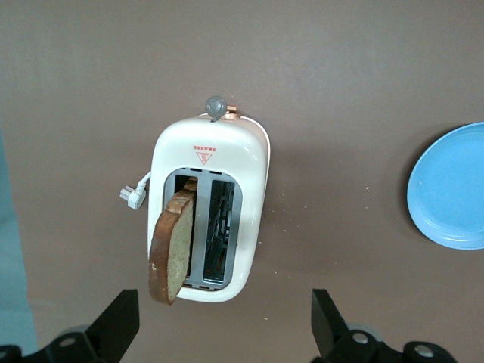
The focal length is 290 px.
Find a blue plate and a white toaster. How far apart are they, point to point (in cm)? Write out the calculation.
Blue plate: pixel (451, 189), depth: about 45.7 cm
White toaster: pixel (249, 152), depth: about 31.1 cm
Difference in the image plane: about 32.2 cm
Depth difference = 45.7 - 31.1 = 14.6 cm
Distance = sqrt(difference in the image plane^2 + depth difference^2) = sqrt(32.2^2 + 14.6^2) = 35.4 cm
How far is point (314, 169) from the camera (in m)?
0.471
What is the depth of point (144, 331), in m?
0.587
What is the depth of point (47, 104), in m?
0.479
